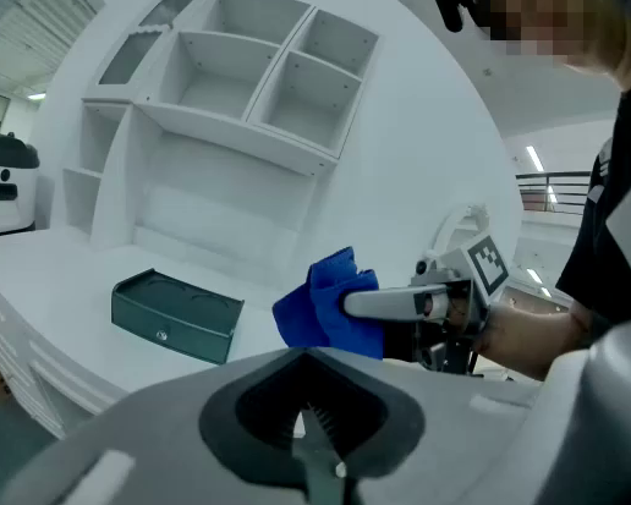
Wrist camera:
Query: What is the distance between the camera and pixel <317, 168> in inches? A rough figure will do.
Result: 23
Query: What is the distance between the camera and pixel <170, 278> in inches? A rough figure will do.
Result: 14
Query: What is the distance between the camera and pixel <412, 256> in inches? A rough figure will do.
Result: 36
Query: What is the distance between the camera and pixel <349, 311> in inches? A rough figure will do.
Result: 6
